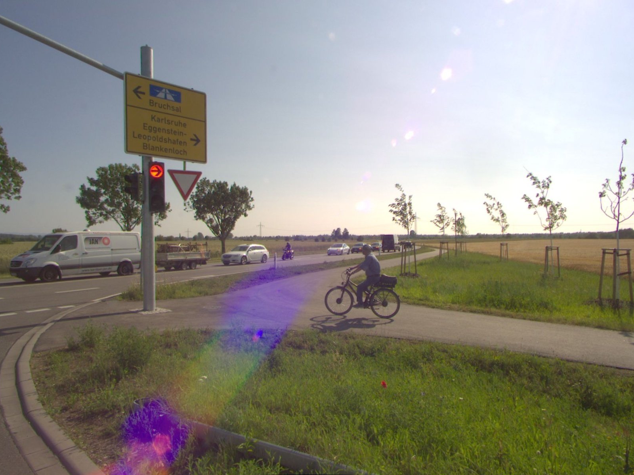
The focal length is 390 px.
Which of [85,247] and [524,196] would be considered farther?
[524,196]

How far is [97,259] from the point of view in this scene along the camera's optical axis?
19019 mm

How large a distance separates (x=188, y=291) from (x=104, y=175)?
29036mm

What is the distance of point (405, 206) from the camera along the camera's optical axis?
21531 mm

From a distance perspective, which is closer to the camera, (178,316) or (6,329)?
(6,329)

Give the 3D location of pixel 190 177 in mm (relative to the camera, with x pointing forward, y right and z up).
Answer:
(9707, -3185, 1449)

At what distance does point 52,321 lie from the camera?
7.57 m

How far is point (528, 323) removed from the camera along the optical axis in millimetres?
9266

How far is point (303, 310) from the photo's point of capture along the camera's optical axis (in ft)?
33.4

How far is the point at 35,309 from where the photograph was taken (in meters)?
9.16

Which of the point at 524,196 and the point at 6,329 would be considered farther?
the point at 524,196

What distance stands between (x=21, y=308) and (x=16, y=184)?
78.5 ft

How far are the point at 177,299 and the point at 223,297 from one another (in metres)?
1.46

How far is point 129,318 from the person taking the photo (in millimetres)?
8216

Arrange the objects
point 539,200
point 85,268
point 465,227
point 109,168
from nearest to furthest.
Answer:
point 85,268, point 539,200, point 109,168, point 465,227

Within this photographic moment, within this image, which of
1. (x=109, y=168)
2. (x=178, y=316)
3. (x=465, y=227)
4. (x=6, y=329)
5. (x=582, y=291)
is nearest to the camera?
(x=6, y=329)

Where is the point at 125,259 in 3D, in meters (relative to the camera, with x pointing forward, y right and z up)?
(20.28, -10.16, -1.09)

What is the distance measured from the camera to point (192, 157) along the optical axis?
9.73m

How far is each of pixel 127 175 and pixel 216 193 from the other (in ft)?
38.6

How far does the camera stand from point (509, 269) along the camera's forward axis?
28.1 metres

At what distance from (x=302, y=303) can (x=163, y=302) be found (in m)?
3.89

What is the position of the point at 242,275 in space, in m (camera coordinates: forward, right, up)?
(18.98, -3.68, -1.81)

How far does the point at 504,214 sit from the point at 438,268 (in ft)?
47.8
